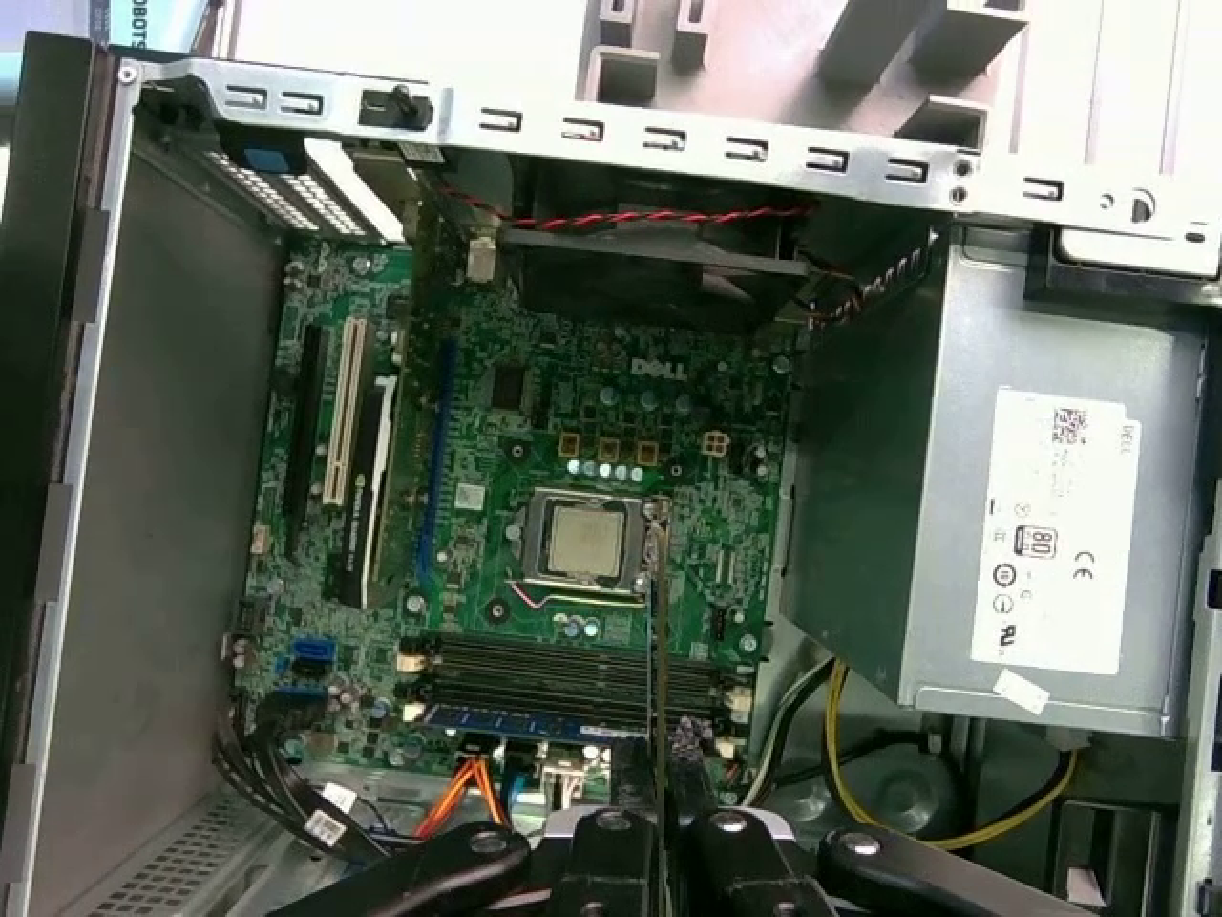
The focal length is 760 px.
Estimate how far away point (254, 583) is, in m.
0.353
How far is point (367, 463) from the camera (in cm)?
28.6
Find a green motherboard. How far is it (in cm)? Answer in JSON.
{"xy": [468, 447], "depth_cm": 35.6}
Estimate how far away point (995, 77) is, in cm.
37.4
